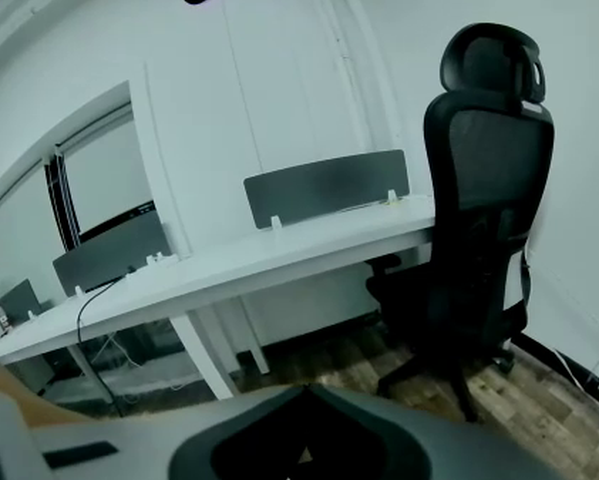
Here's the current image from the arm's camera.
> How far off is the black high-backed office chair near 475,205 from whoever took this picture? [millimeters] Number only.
433
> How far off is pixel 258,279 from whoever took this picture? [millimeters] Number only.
473
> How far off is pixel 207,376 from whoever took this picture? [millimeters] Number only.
502
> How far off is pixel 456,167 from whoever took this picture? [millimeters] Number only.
372
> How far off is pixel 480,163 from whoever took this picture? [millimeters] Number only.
387
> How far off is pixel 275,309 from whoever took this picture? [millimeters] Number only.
1204
